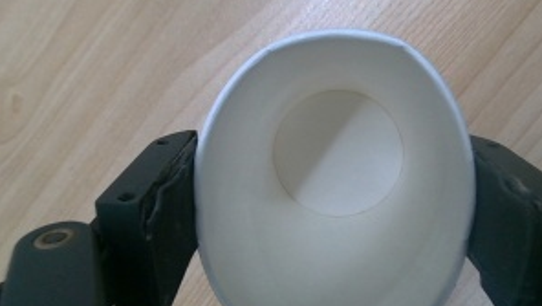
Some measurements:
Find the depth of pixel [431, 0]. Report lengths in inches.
approx. 6.5 inches
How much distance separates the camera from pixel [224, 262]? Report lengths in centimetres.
approx. 9.7 centimetres
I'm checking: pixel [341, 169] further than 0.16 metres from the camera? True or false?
false
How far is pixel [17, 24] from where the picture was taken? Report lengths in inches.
approx. 8.2 inches
